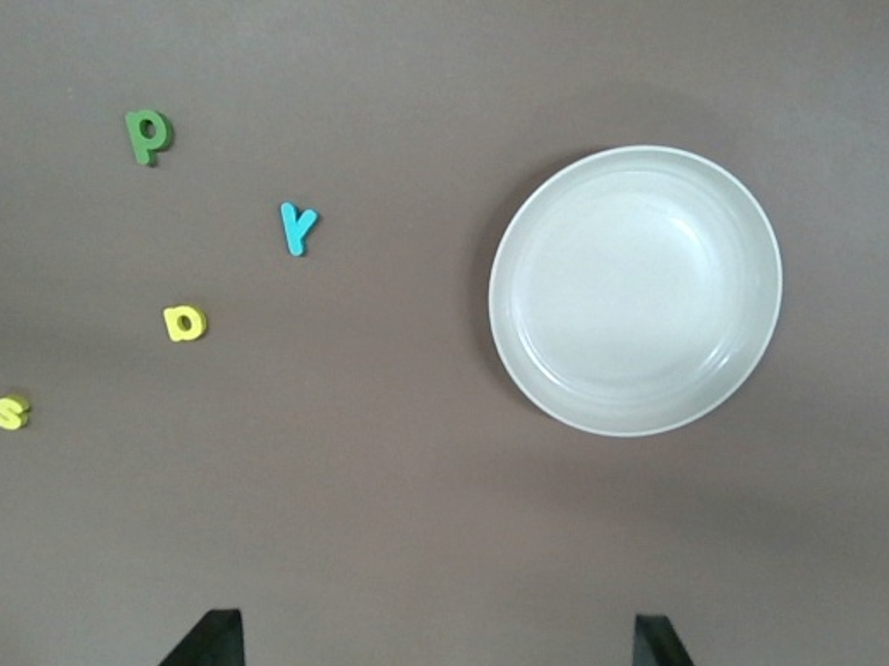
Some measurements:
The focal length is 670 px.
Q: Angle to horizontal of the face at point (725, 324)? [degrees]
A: 19°
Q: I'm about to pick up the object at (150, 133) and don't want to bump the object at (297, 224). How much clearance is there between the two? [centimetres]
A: 7.9 centimeters
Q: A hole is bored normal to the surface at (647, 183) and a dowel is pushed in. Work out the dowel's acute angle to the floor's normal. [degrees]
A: 16°
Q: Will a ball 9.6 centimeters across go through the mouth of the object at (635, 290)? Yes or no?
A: Yes
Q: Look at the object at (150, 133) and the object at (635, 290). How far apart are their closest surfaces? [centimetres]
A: 22.4 centimeters
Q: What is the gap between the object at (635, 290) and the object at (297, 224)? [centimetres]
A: 12.1 centimeters
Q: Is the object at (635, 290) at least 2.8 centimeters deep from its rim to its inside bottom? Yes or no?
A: No
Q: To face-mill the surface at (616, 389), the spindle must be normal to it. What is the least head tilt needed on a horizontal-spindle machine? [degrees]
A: 77°
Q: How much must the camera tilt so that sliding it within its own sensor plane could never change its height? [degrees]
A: 14°
